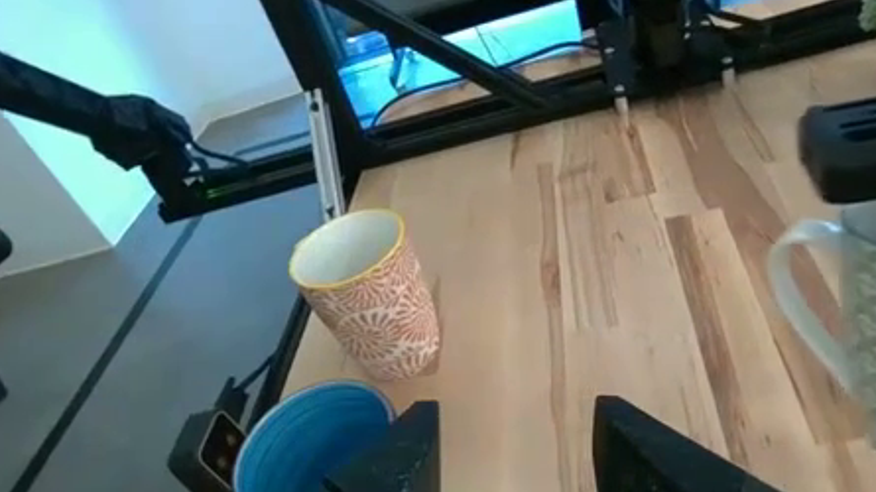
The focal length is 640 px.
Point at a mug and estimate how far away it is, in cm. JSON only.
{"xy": [394, 307], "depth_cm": 43.1}
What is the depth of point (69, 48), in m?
2.936
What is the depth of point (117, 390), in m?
2.133
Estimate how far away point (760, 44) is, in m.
0.654
